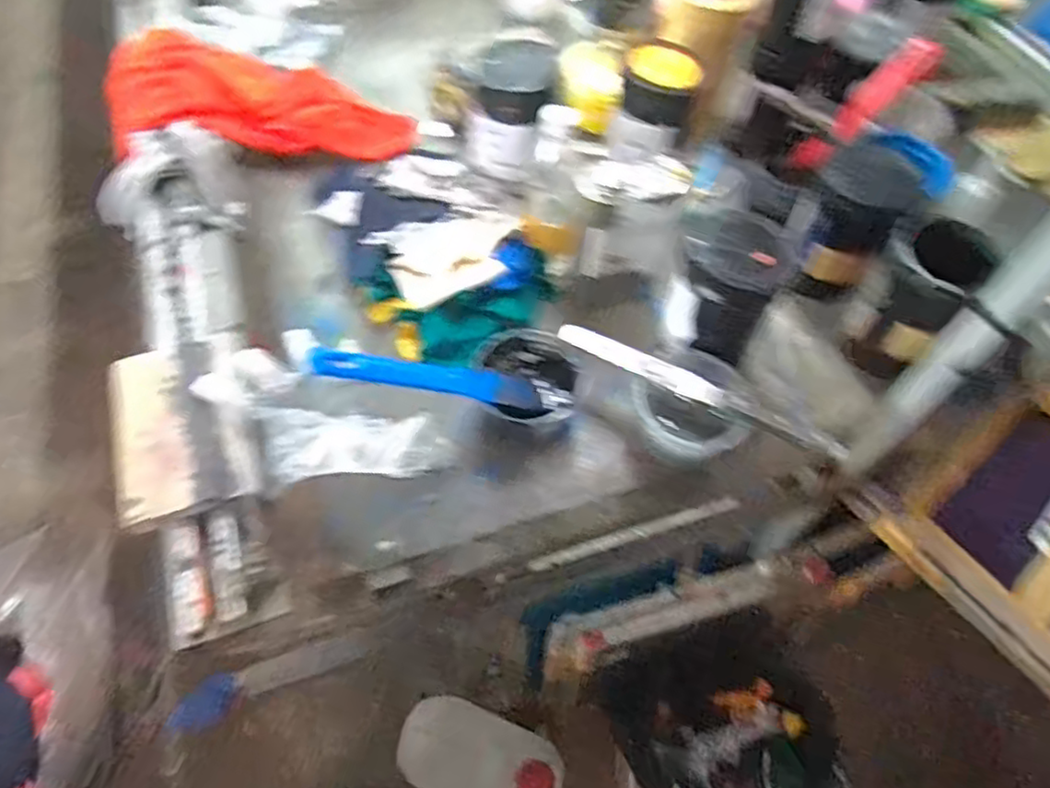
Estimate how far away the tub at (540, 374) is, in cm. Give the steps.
Opposite edges: (542, 330), (542, 436)
Physical size ~ 11.5 cm
Size in the image = 436 - 330 = 106 px
Focal length ~ 680 px
Distance = focal length * physical size / size in the image = 680 * 11.5 / 106 = 73.8 cm
